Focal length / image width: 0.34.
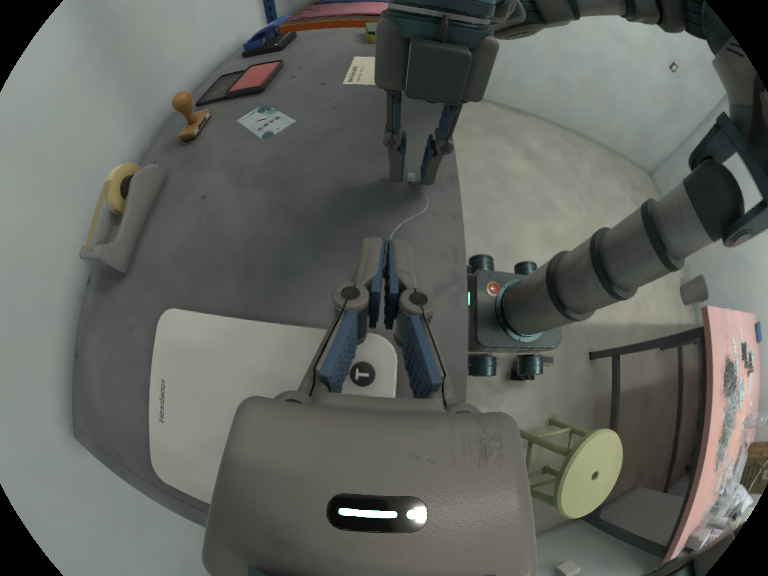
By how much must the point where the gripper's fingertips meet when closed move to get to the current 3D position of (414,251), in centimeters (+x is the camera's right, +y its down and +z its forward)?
(2.6, -2.3, 8.9)

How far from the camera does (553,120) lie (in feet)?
5.375

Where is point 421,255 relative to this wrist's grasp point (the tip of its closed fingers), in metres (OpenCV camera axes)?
(0.032, -0.020, 0.088)

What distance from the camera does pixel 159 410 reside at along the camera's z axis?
0.492 feet

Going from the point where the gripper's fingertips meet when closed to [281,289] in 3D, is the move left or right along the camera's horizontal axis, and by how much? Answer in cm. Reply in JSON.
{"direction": "left", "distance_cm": 8.7}

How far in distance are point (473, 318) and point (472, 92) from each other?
2.109 feet

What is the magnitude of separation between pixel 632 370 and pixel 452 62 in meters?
1.896

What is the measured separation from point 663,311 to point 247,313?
2.504 meters

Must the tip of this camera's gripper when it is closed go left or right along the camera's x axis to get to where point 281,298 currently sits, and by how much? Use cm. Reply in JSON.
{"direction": "left", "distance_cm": 8.6}

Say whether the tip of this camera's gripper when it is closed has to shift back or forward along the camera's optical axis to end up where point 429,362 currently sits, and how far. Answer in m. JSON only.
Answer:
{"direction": "back", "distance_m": 0.055}

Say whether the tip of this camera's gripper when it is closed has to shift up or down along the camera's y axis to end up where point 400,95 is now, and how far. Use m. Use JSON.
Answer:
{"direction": "up", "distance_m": 0.135}

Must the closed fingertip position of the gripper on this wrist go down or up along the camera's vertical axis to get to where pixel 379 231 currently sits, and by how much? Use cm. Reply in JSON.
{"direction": "up", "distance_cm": 4.2}

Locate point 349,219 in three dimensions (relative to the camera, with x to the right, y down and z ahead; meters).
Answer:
(-0.032, -0.063, 0.232)

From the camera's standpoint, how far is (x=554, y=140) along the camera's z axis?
1.578 m

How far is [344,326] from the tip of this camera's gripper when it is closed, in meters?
0.053

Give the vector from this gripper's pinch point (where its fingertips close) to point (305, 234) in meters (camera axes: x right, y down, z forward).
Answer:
(-0.072, -0.040, 0.089)

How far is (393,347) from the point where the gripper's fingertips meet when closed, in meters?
0.070

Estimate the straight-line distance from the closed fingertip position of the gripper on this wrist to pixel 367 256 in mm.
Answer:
16

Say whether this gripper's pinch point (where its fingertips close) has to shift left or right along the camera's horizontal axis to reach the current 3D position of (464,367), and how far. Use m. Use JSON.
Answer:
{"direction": "right", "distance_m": 0.065}

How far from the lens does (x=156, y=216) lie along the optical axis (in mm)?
227
